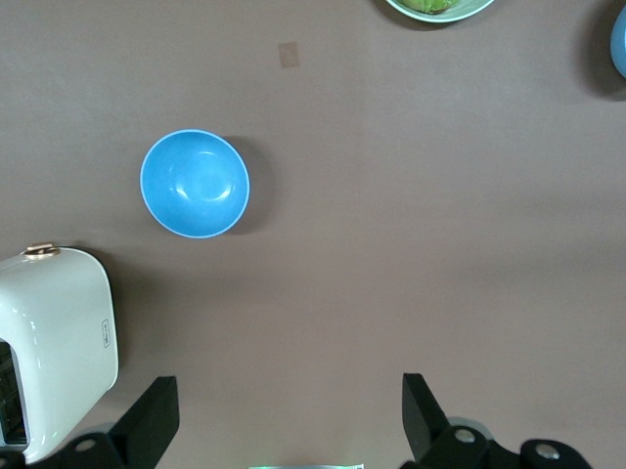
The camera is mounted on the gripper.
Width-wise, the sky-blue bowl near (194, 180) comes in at 13.3 centimeters.
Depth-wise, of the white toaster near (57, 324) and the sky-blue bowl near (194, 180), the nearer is the white toaster.
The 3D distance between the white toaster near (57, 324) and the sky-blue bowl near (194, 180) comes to 23.6 centimeters.
